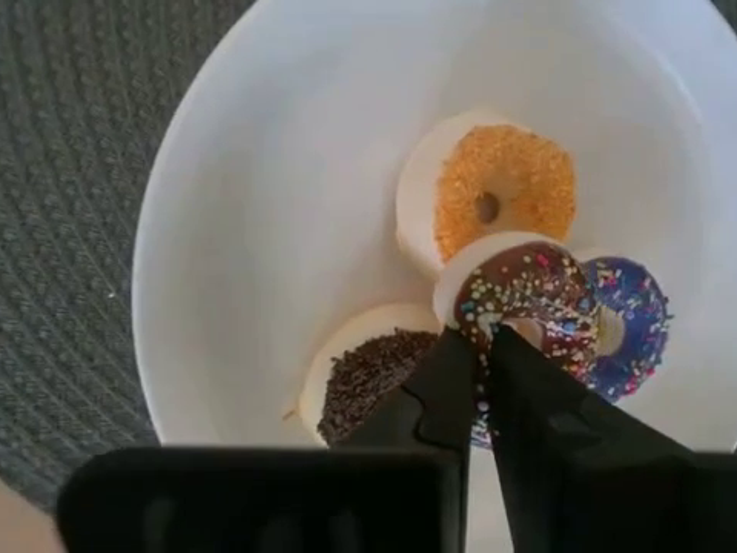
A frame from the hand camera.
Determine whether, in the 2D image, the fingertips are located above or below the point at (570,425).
In the 2D image, the fingertips are above the point at (570,425).
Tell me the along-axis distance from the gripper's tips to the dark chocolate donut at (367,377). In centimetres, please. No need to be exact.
The approach depth from the fingertips to the dark chocolate donut at (367,377) is about 1 centimetre.
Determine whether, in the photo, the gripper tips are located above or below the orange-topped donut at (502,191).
The gripper tips appear below the orange-topped donut at (502,191) in the photo.
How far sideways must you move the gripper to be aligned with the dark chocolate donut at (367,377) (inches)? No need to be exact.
The off-center distance of the dark chocolate donut at (367,377) from the gripper centerline is 1 inch left.
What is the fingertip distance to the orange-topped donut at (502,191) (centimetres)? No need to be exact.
The orange-topped donut at (502,191) sits 5 centimetres from the gripper's fingertips.
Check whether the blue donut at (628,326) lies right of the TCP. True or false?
true
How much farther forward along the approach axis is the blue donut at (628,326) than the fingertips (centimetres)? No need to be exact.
The blue donut at (628,326) lies ahead of the gripper tips, along the gripper axis, by 4 centimetres.
